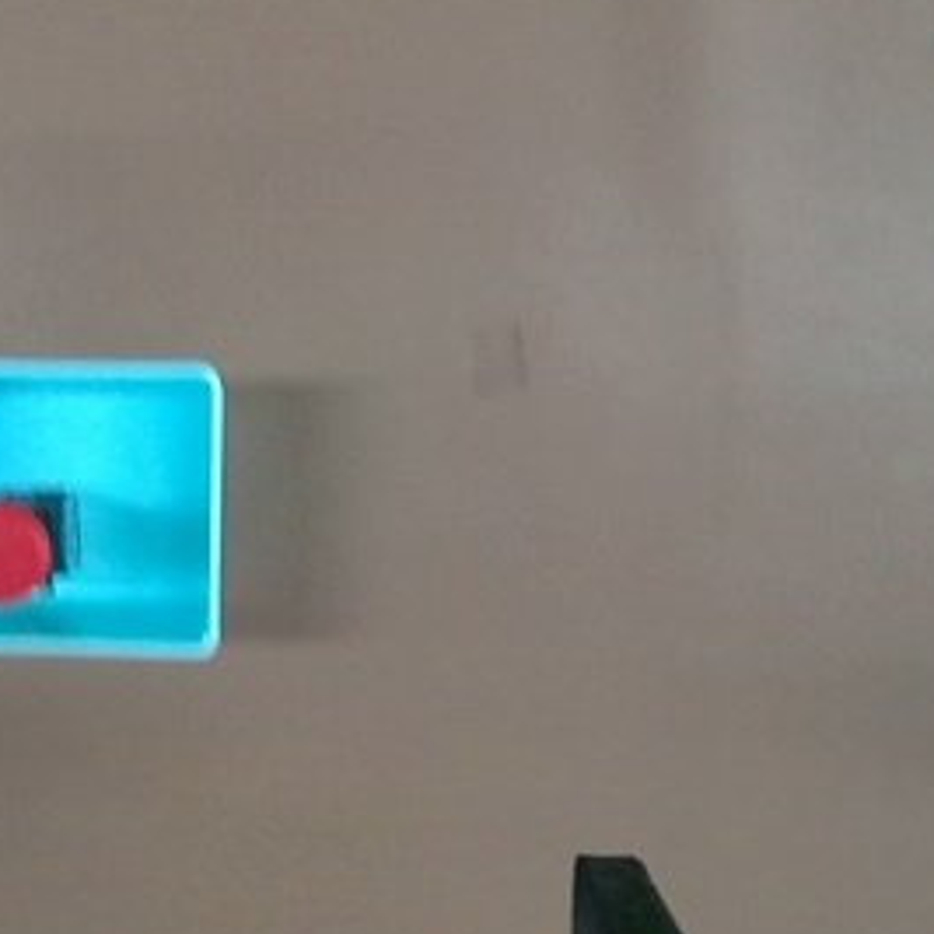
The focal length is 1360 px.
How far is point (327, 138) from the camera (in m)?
0.58
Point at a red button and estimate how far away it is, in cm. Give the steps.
Position in the image: (1, 543)
Edge pixels: (1, 501), (1, 606)
Span in pixels = 606 - 501 = 105 px
True span: about 3.9 cm
Depth = focal length * true span / span in pixels = 1360 * 3.9 / 105 = 50.5 cm
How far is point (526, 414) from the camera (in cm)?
57.2
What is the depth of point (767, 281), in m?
0.57
